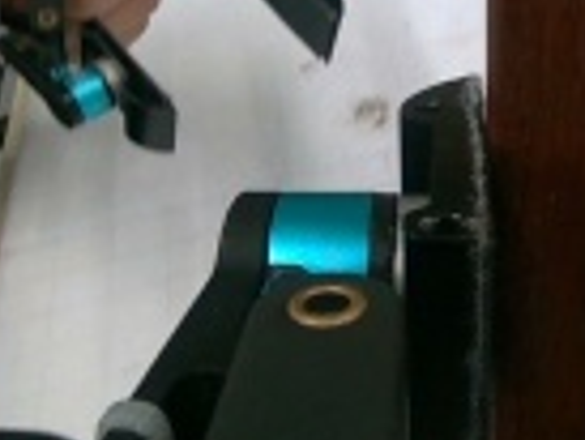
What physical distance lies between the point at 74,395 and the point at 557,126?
0.299 m

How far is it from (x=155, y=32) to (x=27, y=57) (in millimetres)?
239

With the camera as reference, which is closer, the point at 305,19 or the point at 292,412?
the point at 292,412

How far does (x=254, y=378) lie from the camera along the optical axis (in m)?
0.063

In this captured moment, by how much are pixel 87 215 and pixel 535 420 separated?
35.1cm

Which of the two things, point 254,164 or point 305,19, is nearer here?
point 305,19

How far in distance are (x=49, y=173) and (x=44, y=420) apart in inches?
5.51

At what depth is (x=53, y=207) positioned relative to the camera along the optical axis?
17.10 inches

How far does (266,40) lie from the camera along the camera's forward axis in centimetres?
48.5

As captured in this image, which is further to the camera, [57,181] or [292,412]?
[57,181]

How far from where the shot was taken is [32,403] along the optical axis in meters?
0.359

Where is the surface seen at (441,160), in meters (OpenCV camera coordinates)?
(0.014, -0.006, 0.087)

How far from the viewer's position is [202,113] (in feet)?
1.493

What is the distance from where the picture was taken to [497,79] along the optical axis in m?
0.085

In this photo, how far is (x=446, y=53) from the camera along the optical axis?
438 millimetres

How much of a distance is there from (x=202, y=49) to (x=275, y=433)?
45.0 centimetres

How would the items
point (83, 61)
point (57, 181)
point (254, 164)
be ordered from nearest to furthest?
point (83, 61) → point (254, 164) → point (57, 181)

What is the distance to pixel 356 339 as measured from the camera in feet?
0.216

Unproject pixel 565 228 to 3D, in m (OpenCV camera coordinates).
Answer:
(0.026, 0.001, 0.085)

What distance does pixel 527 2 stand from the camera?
0.080m

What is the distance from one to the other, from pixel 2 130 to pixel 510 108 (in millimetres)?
444

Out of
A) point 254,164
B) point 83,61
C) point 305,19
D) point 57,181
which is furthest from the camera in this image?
point 57,181

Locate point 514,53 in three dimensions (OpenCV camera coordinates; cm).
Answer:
(2.1, -1.5, 8.3)
